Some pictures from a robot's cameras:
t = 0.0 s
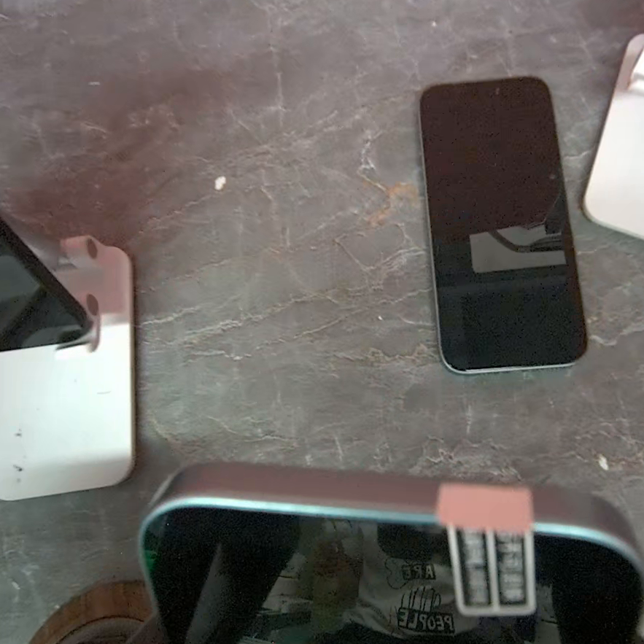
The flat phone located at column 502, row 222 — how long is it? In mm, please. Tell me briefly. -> around 145 mm
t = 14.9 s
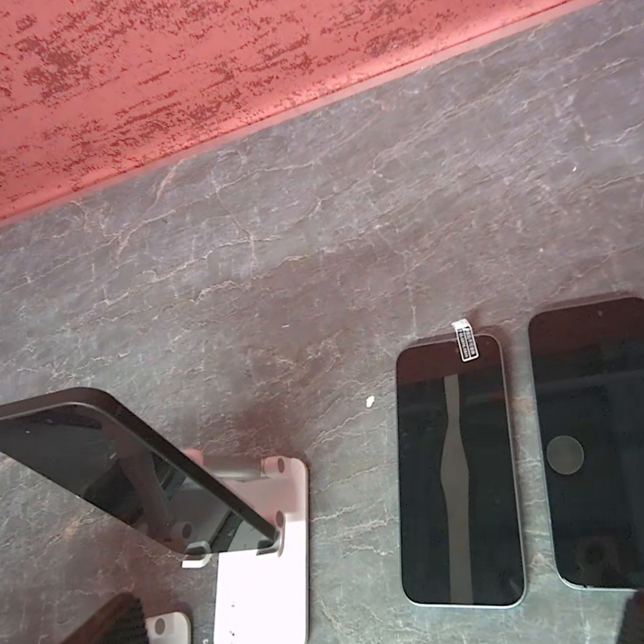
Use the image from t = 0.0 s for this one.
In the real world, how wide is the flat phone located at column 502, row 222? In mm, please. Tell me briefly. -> 70 mm, roughly.
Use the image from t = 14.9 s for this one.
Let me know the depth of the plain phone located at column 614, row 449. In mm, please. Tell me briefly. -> About 264 mm from the camera.
